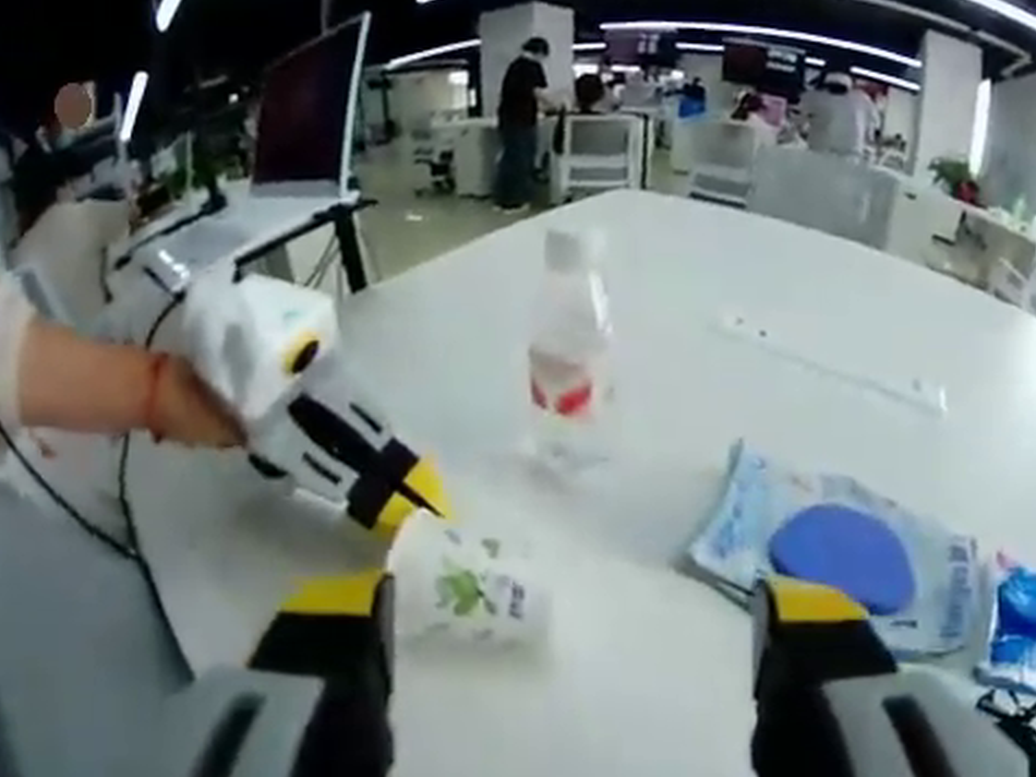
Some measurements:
After swapping the positions of the cup and the white power strip in an editor, which side of the white power strip is the cup on, left or right?
right
Which way, right or left, would the bottle @ 570,348 travel in the picture if someone kicked it straight away from the white power strip?
left
Relative to the bottle @ 570,348, does the white power strip belong to the background or the foreground of the shot?
the background
With only the camera's flash lighting them and equally reflective surfaces, which should I tell someone will look brighter, the white power strip or the bottle @ 570,348?
the bottle
